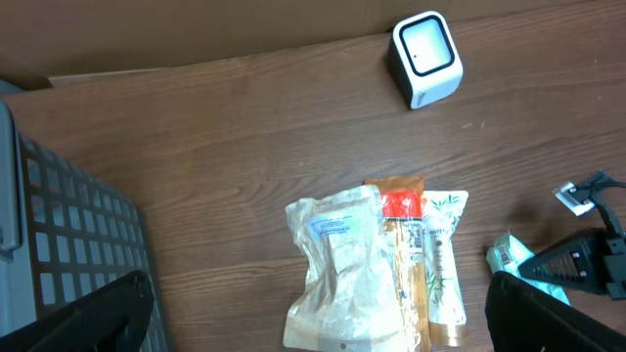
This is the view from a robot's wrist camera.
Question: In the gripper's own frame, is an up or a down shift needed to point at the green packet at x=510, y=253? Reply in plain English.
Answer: In the end effector's frame, the vertical direction toward the green packet at x=510, y=253 is down.

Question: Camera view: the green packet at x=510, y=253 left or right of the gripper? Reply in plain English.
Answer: From the hand's current position, the green packet at x=510, y=253 is to the right.

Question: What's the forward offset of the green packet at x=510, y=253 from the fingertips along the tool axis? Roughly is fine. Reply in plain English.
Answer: For the fingertips to be even with the green packet at x=510, y=253, the arm must advance 0.27 m.

